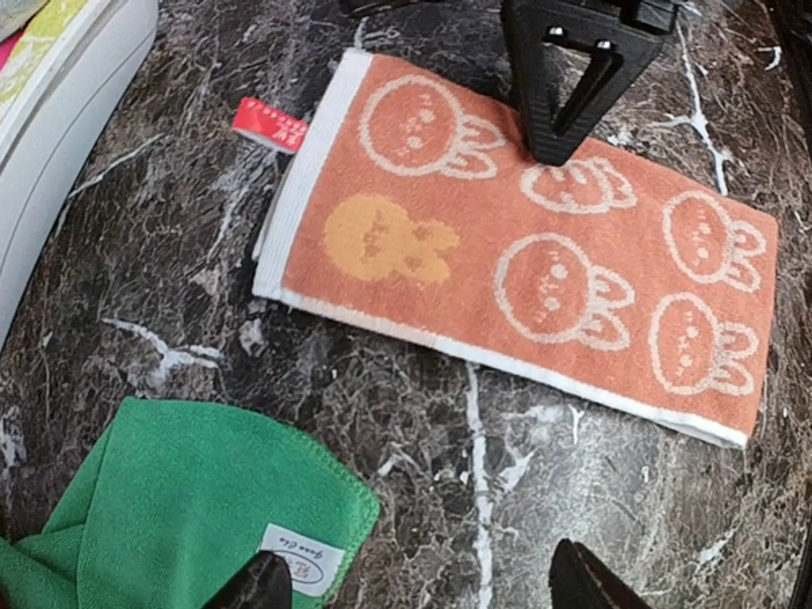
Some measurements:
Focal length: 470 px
Given the red tag at <264, 125> and the orange towel at <601, 278>, which one is farther from the end-effector's fingertips?
red tag
Which is closer to the robot gripper's fingertips: the green towel at <173, 497>, or the white tag at <311, 560>?
white tag
